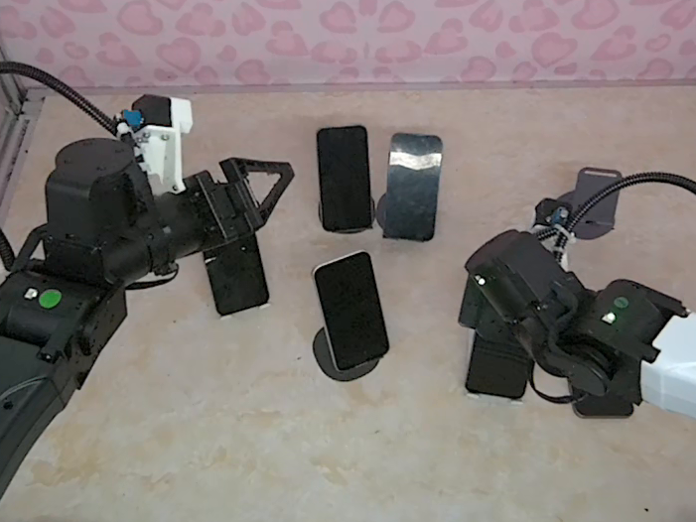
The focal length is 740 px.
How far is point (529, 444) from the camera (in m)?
0.866
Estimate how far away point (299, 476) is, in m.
0.845
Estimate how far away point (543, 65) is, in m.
1.243
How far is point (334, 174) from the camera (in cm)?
100.2
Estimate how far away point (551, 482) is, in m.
0.841
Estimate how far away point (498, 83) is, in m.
1.259
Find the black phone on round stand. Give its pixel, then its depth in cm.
(348, 289), 83.7 cm
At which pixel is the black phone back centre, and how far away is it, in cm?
(344, 156), 99.5 cm
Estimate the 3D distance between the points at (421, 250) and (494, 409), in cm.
23.3
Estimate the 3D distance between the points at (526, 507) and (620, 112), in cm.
65.2
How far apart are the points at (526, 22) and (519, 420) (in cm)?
60.6
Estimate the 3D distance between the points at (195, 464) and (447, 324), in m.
0.354
